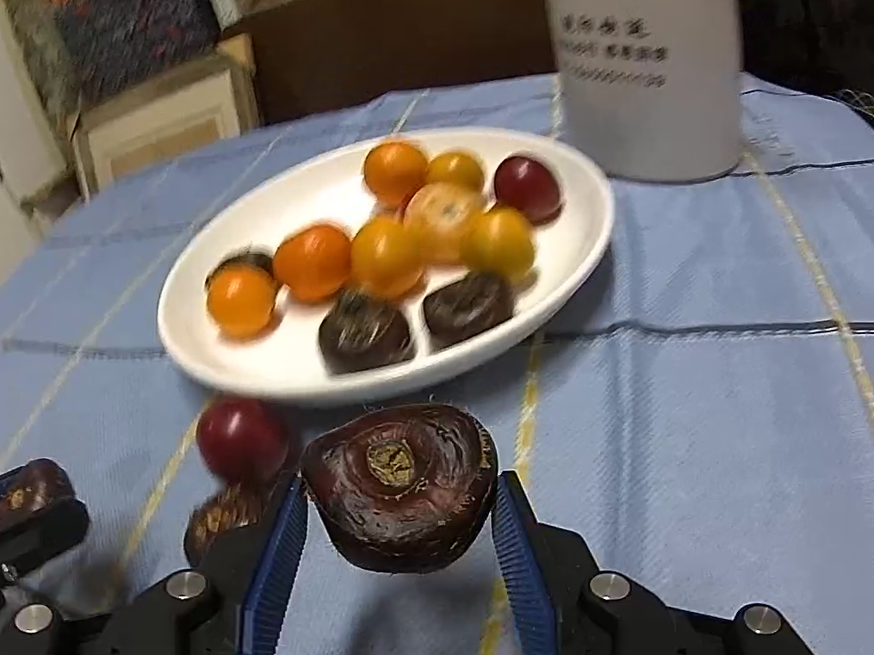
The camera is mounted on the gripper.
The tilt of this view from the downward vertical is 50 degrees.
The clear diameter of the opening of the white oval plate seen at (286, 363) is 248 millimetres.
